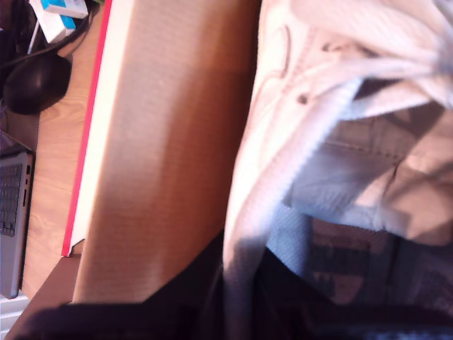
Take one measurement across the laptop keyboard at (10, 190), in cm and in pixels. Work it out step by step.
Physical size: about 12.0 cm
Opposite edges: (10, 166), (10, 236)
Size in the image = 236 - 166 = 70 px
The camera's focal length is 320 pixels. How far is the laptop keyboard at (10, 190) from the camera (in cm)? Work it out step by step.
Distance = focal length * physical size / size in the image = 320 * 12.0 / 70 = 54.9 cm
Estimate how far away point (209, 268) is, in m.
0.097
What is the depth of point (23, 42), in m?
0.552
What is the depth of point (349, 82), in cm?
10.2
